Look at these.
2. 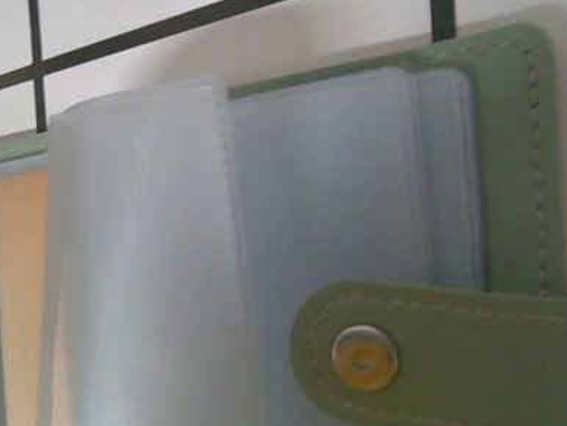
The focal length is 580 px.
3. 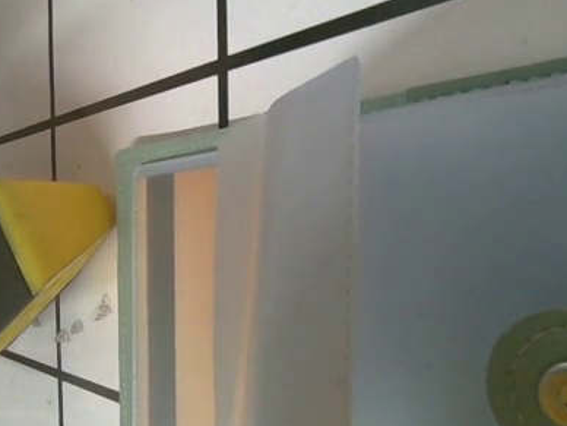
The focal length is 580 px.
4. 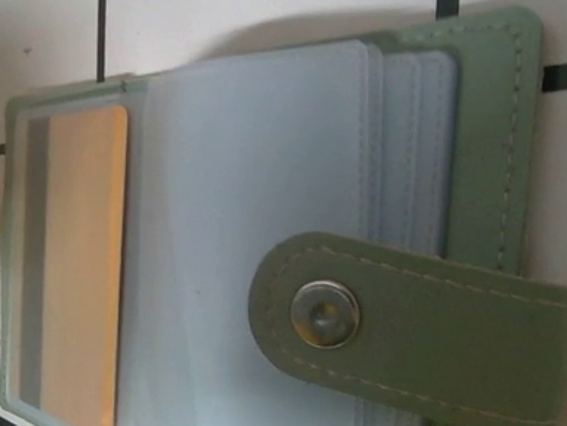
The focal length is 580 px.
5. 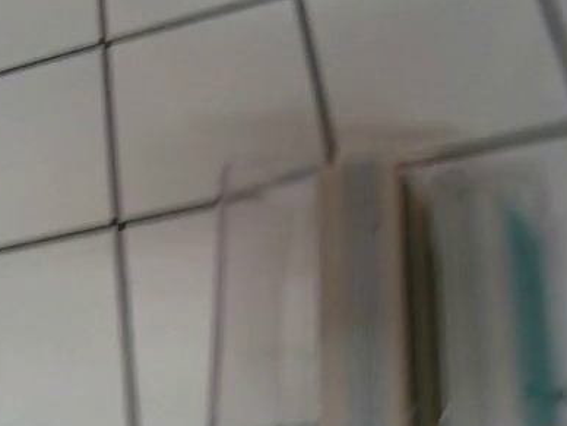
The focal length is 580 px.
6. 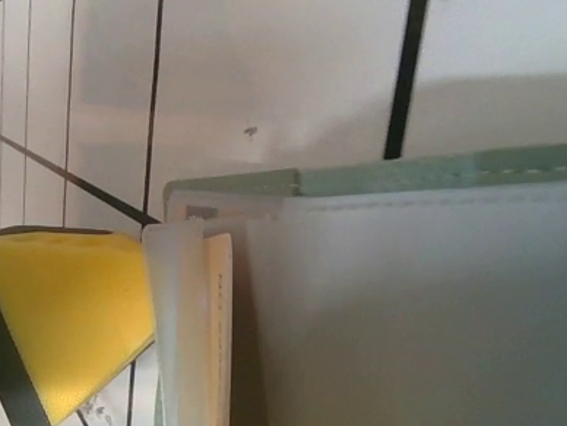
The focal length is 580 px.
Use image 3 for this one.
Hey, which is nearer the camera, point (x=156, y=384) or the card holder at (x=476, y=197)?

The card holder at (x=476, y=197).

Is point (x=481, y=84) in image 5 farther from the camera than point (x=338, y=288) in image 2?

Yep.

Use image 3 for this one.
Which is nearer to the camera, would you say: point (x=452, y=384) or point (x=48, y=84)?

Point (x=452, y=384).

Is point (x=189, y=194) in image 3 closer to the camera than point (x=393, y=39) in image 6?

Nope.

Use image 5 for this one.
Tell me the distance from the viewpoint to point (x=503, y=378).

About 0.187 metres.

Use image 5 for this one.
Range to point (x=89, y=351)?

About 0.238 metres.

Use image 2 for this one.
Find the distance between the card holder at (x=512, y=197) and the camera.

About 0.092 metres.

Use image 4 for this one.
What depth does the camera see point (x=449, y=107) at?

About 0.097 metres.

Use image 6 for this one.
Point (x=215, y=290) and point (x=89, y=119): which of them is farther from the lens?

Point (x=89, y=119).

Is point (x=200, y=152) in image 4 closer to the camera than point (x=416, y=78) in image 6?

Nope.

